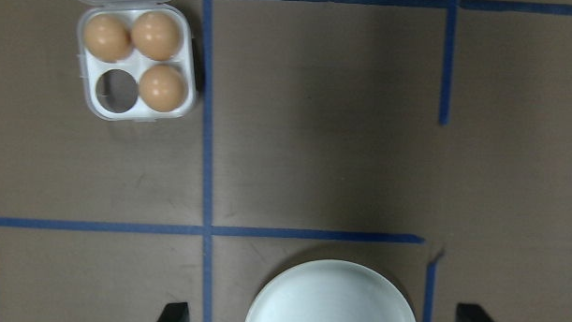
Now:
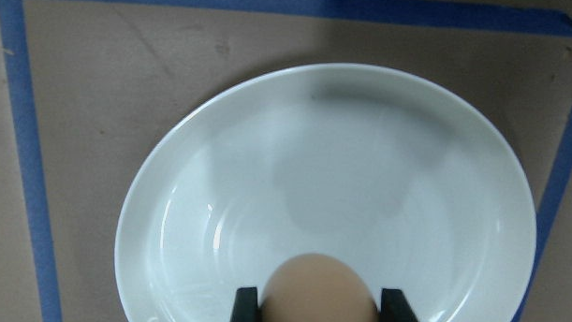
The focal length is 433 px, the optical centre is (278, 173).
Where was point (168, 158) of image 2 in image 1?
[264, 294]
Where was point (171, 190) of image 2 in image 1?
[263, 307]
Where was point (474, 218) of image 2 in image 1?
[391, 318]
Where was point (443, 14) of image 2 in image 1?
[367, 236]
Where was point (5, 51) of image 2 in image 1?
[203, 254]
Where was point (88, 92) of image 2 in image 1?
[232, 268]
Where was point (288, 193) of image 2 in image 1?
[311, 307]
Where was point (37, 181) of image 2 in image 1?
[208, 304]
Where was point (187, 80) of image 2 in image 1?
[271, 263]
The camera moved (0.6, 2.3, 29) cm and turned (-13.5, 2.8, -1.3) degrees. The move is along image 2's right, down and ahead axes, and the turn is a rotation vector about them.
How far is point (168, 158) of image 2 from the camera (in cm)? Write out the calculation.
Match in image 1: (264, 294)
Lens distortion: small
Without the rotation = (264, 294) rotated by (13.5, -2.8, 1.3) degrees = (242, 189)
Shift in x = 242 - 168 = 74 px
Pixels from centre = 242 - 278 = -36 px
Depth = (focal length * move right - pixels from centre * move ahead) / shift = (433 * 0.6 - (-36) * 29) / 74 = (259.8 - (-1044)) / 74 = 1303.8 / 74 = 17.6 cm
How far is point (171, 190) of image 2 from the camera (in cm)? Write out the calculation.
Match in image 1: (263, 307)
Lens distortion: small
Without the rotation = (263, 307) rotated by (13.5, -2.8, 1.3) degrees = (241, 201)
Shift in x = 241 - 171 = 70 px
Pixels from centre = 241 - 278 = -37 px
Depth = (focal length * move right - pixels from centre * move ahead) / shift = (433 * 0.6 - (-37) * 29) / 70 = (259.8 - (-1073)) / 70 = 1332.8 / 70 = 19.0 cm
